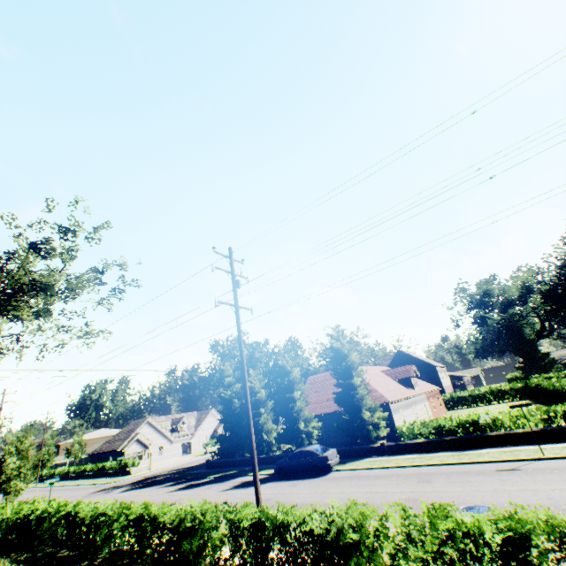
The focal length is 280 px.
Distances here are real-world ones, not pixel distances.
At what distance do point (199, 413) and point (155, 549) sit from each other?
6124 centimetres

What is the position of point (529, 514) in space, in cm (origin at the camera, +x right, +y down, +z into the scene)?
(469, 440, 539)

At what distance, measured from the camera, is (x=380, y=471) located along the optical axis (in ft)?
56.1

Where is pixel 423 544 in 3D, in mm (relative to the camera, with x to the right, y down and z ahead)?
(2761, 5147, 5574)

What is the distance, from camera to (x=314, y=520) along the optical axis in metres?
6.93

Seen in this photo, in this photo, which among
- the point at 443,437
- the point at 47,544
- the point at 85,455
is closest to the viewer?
the point at 47,544

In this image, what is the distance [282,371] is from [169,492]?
44.2 ft

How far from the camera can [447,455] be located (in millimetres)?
17578

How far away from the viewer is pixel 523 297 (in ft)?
213

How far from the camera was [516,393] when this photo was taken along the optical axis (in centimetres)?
4078

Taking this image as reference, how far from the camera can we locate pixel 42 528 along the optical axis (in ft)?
50.7

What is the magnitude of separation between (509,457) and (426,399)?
2374 centimetres

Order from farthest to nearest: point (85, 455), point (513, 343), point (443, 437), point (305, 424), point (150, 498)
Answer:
point (85, 455) → point (513, 343) → point (305, 424) → point (150, 498) → point (443, 437)

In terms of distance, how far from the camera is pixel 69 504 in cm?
1509

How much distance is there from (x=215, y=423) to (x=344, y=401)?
49.2m

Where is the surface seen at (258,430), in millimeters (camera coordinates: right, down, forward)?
(-2488, 15065, 28953)

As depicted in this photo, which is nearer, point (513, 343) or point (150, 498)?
point (150, 498)

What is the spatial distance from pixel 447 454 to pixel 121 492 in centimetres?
2888

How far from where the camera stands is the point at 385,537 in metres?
6.01

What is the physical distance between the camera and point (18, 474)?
2095cm

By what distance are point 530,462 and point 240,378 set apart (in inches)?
1130

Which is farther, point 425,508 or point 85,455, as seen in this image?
point 85,455
